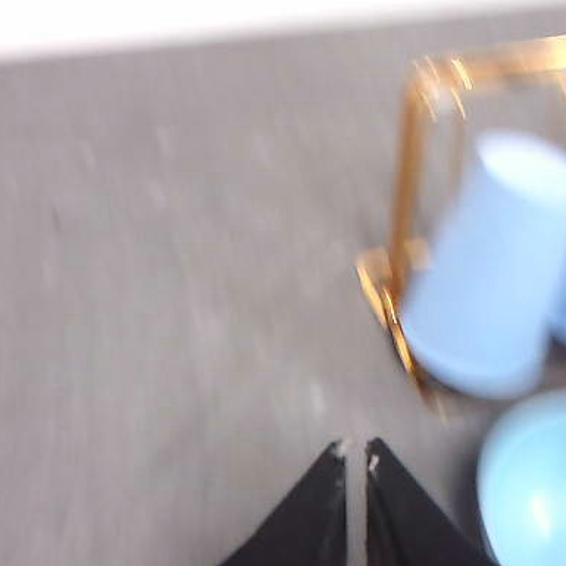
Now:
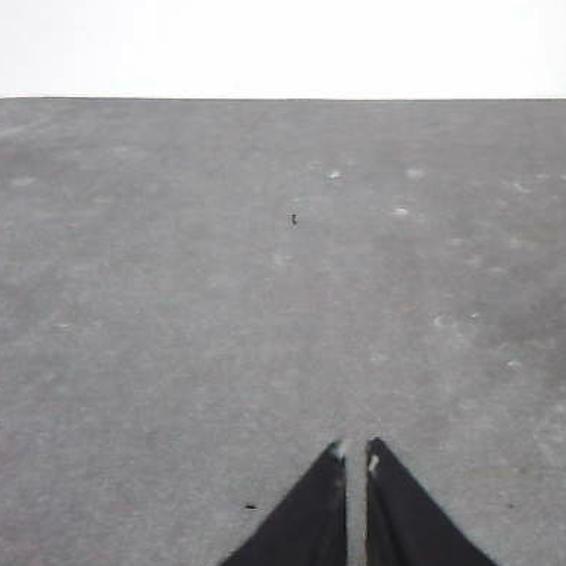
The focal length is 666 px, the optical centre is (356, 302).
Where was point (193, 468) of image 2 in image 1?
[11, 497]
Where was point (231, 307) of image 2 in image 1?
[13, 335]
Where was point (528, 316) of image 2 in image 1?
[268, 292]
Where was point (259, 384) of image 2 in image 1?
[52, 408]
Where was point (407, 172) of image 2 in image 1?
[160, 145]
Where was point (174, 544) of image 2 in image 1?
[10, 562]
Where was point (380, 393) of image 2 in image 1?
[154, 393]
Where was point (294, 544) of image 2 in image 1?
on the gripper
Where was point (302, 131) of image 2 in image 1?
[47, 101]
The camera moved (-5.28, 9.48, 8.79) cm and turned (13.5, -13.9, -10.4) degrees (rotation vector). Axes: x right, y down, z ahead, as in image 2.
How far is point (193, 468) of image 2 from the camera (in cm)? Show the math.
Match in image 1: (11, 497)
Lens distortion: small
With the camera's turn undone = (11, 497) rotated by (-13.5, 13.9, 10.4) degrees = (134, 600)
Disparity in y = 600 - 468 = 132 px
Pixels from centre = 600 - 302 = 298 px
Depth = (focal length * move down - pixels from centre * move ahead) / disparity = (666 * 9.48 - 298 * 8.79) / 132 = (6313.68 - 2619.42) / 132 = 3694.26 / 132 = 28.0 cm
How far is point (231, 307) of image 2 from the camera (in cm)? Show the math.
Match in image 1: (13, 335)
Lens distortion: small
With the camera's turn undone = (13, 335) rotated by (-13.5, 13.9, 10.4) degrees = (177, 441)
Disparity in y = 441 - 307 = 134 px
Pixels from centre = 441 - 302 = 139 px
Depth = (focal length * move down - pixels from centre * move ahead) / disparity = (666 * 9.48 - 139 * 8.79) / 134 = (6313.68 - 1221.81) / 134 = 5091.87 / 134 = 38.0 cm
